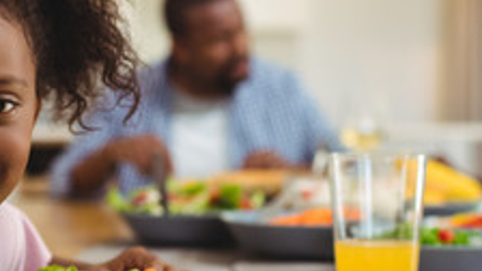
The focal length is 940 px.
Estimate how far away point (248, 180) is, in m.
2.121
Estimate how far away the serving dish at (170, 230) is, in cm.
164.1
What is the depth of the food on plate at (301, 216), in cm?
146.5
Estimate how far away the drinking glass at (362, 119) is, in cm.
291.4
